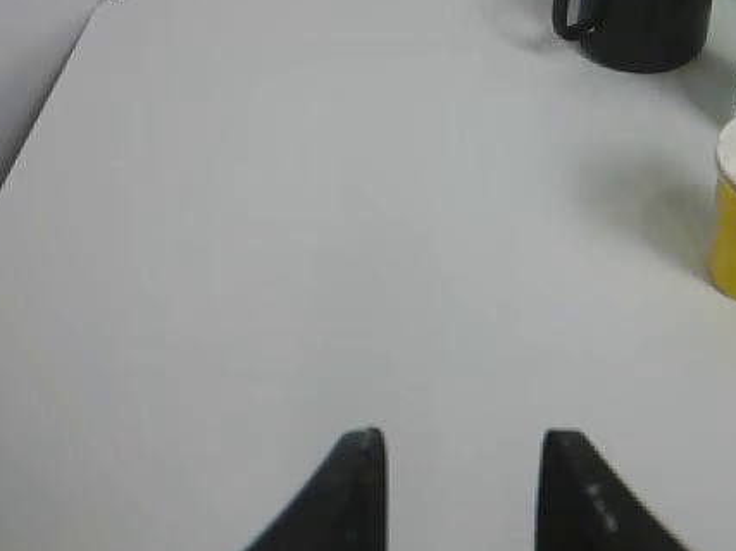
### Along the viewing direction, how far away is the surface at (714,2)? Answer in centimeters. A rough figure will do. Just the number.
62

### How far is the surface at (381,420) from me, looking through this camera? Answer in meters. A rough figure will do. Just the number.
0.40

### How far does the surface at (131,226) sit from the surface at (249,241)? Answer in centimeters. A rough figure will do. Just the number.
7

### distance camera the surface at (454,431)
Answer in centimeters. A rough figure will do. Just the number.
39

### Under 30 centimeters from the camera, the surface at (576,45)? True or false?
False.

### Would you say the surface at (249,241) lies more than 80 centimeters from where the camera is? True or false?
False.

